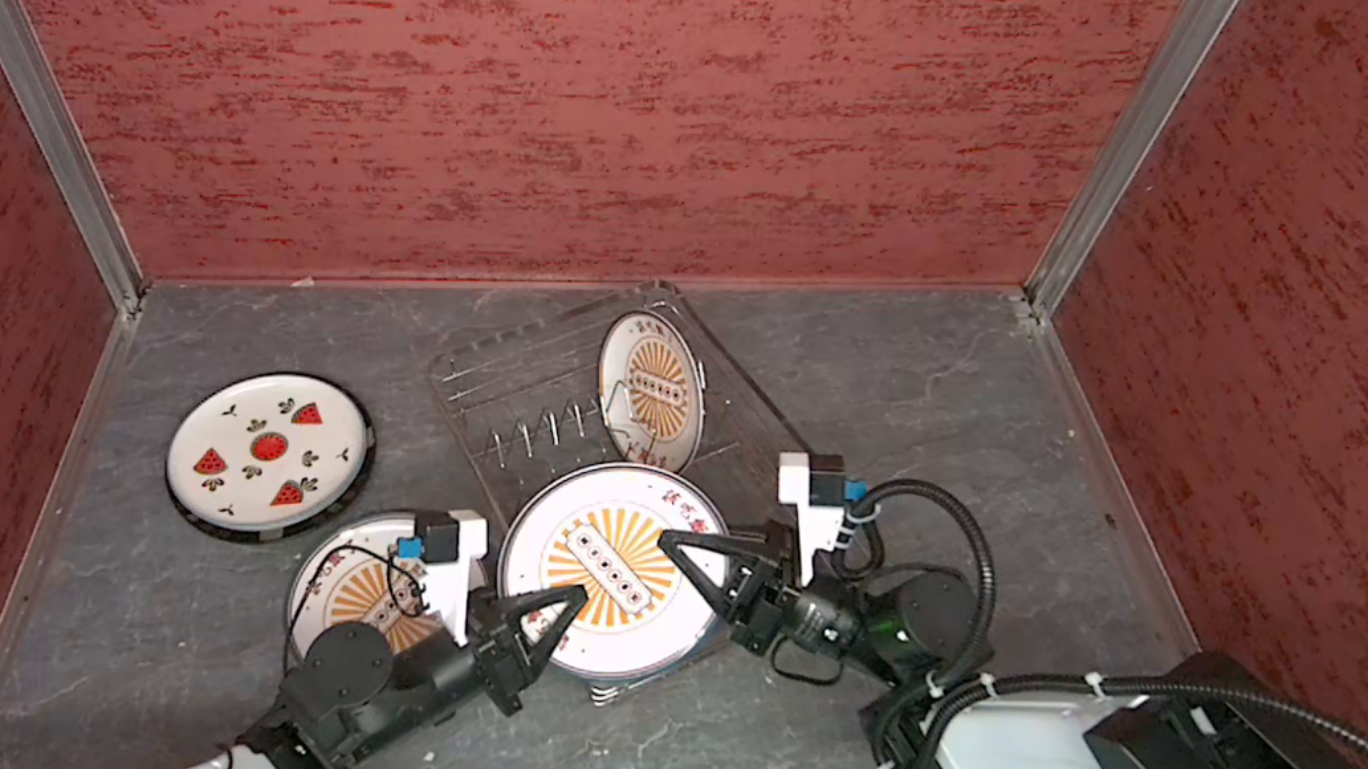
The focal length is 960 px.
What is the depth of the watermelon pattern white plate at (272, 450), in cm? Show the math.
Edges: (169, 480), (374, 421)
Physical size: about 22.2 cm
Apparent size = sqrt((374 - 169)^2 + (480 - 421)^2) = 213 px
Distance = focal length * physical size / apparent size = 960 * 22.2 / 213 = 100.1 cm
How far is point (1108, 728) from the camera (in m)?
0.490
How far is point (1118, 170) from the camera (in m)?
1.133
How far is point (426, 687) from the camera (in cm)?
68.3
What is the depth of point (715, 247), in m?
1.234
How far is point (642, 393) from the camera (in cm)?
103.5
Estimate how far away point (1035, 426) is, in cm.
111.6
